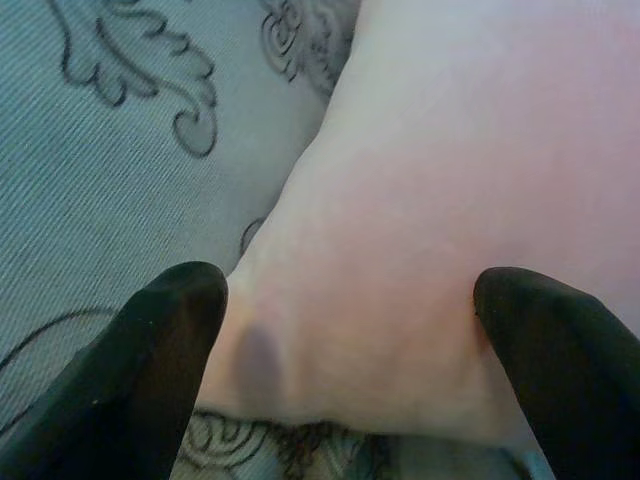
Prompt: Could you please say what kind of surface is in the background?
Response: Grey-blue fabric with dark swirls

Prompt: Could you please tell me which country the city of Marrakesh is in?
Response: Morocco

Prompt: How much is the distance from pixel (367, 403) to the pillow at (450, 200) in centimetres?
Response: Somewhere around 7 cm.

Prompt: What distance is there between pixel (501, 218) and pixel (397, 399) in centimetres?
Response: It's about 6 cm.

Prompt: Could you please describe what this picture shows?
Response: A soft, pale pink item that looks like a pillow rests against grey-blue fabric with dark swirling patterns, with two dark gripper fingers in front of it.

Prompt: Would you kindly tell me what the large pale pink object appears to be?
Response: It appears to be a soft pillow or cushion.

